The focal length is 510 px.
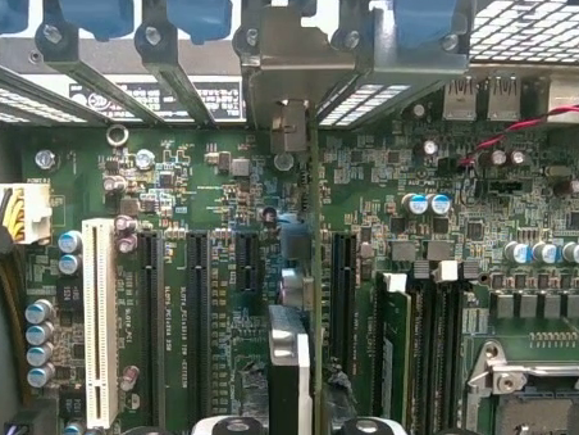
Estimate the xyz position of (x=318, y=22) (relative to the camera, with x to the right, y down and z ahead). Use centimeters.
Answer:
(0.6, -4.0, 10.5)

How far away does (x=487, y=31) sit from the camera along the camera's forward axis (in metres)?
0.147

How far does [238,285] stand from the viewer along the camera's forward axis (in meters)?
0.214

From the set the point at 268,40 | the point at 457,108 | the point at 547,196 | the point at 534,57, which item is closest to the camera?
the point at 268,40

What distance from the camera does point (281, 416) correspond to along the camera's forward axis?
134 mm

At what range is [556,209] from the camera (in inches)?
8.80

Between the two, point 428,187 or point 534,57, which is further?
point 428,187

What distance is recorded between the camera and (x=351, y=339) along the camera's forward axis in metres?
0.217

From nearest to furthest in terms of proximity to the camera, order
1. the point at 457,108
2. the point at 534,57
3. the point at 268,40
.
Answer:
the point at 268,40 < the point at 534,57 < the point at 457,108

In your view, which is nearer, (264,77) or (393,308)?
(264,77)

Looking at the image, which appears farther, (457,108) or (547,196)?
(547,196)

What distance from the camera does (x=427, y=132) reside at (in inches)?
8.51

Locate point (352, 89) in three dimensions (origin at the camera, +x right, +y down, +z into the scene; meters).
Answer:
(0.015, -0.031, 0.125)

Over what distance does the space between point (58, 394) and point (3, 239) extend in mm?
80

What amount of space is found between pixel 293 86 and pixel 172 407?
0.515 feet

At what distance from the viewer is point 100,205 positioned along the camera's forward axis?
21.0 cm

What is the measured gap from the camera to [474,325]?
0.735ft

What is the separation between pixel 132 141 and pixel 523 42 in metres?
0.149

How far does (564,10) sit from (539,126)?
3.25 inches

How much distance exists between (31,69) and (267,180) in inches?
4.34

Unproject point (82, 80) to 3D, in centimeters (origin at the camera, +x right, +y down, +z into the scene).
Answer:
(-5.0, -3.3, 12.1)

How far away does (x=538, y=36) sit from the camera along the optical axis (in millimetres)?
153

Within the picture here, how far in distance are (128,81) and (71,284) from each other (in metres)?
0.089
